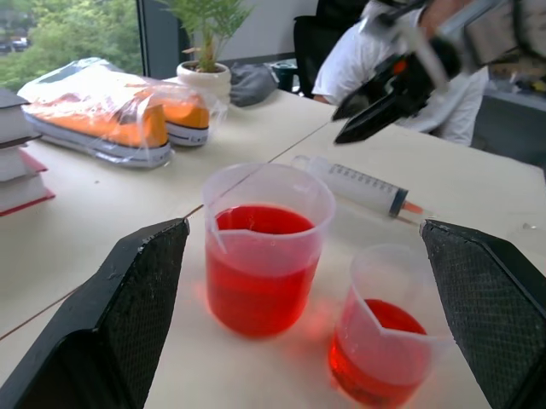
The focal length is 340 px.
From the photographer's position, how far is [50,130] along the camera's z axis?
0.424 meters

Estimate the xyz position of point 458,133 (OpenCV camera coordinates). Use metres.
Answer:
(0.571, -0.216, 1.038)

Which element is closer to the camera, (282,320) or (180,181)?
(282,320)

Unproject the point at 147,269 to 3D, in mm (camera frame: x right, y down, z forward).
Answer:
(-27, 14, 71)

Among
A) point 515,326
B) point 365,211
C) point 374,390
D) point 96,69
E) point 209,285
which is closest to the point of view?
point 515,326

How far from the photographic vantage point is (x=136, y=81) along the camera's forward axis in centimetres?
43.6

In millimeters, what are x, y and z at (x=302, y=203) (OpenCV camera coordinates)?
(23, 0, 268)

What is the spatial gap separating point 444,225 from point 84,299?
8.6cm

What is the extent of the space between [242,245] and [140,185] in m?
0.236

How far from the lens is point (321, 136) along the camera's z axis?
1.915ft

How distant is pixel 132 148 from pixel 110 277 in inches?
14.63

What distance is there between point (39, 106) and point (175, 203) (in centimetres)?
23.9

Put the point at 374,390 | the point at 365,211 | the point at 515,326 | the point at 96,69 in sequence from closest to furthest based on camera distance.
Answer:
the point at 515,326 < the point at 374,390 < the point at 365,211 < the point at 96,69

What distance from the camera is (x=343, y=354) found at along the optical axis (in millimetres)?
214

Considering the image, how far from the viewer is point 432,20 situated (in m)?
0.881

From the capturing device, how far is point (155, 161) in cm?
41.7

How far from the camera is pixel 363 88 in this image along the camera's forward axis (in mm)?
372

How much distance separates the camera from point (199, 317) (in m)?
0.258

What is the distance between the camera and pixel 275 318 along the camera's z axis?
0.792 ft

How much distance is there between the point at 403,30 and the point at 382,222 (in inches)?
7.79

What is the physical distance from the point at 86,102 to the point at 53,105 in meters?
0.045

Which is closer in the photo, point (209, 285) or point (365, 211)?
point (209, 285)

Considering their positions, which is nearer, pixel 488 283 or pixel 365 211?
pixel 488 283
